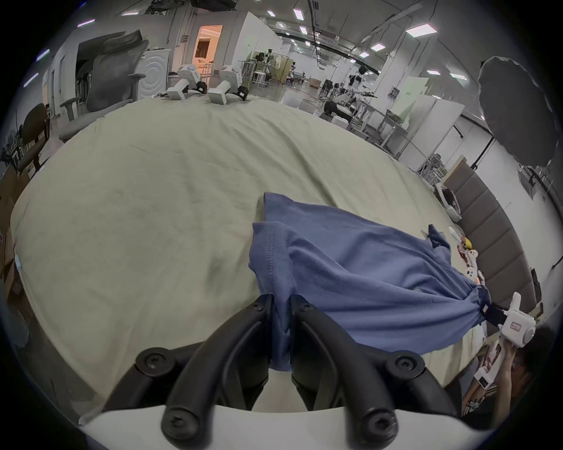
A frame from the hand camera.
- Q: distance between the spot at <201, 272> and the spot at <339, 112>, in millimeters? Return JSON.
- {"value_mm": 4073}
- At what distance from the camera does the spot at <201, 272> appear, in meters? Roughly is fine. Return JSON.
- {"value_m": 0.16}
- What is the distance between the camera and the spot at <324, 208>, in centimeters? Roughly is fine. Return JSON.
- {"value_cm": 25}
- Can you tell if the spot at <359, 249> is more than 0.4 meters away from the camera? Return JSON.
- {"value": false}
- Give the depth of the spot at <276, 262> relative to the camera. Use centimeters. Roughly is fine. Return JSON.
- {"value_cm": 13}
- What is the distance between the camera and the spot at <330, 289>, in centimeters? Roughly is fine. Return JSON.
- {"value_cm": 15}
